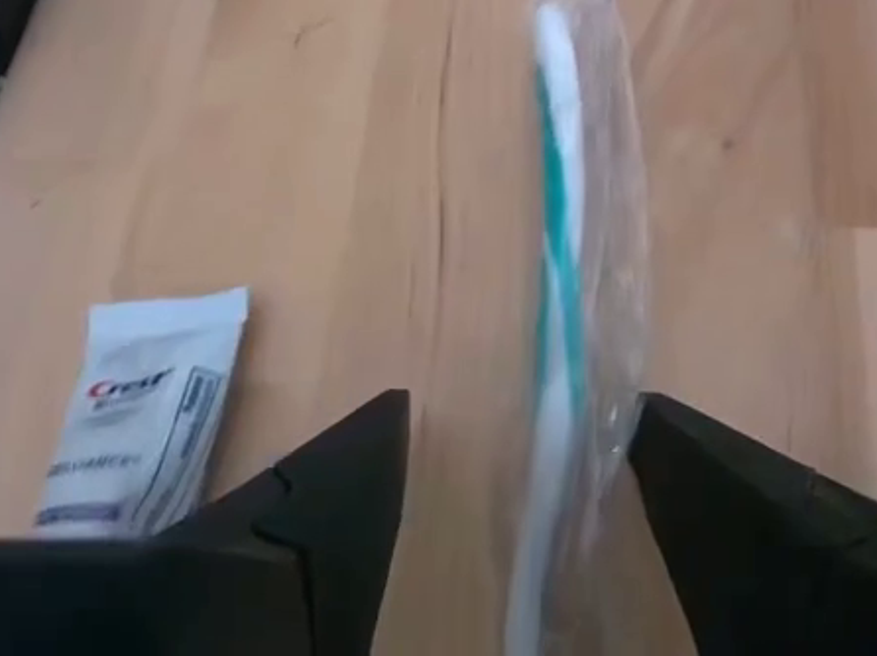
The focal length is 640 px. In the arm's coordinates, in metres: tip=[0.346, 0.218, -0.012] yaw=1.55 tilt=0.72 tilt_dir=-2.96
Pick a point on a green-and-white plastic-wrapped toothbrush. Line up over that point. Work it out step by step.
Green-and-white plastic-wrapped toothbrush: at (563, 303)
Going straight down, the gripper lands at: (539, 414)
Error right in the picture ≈ 0.005 m
Error up in the picture ≈ 0.018 m
Picture right, in the arm's axes = (cos(yaw), sin(yaw)) = (cos(1.55), sin(1.55)) = (0.021, 1.000)
Picture up, in the arm's axes = (-sin(yaw), cos(yaw)) = (-1.000, 0.021)
Move = error right × picture right + error up × picture up = 0.005 × (0.021, 1.000) + 0.018 × (-1.000, 0.021) = (-0.018, 0.005) m
Goal = tip + move = (0.346, 0.218) + (-0.018, 0.005) = (0.328, 0.223) m
Length of the move = √((-0.018)² + 0.005²) = 0.019 m
Already lined up (within 0.02 m)? 0.019 < 0.02, so yes
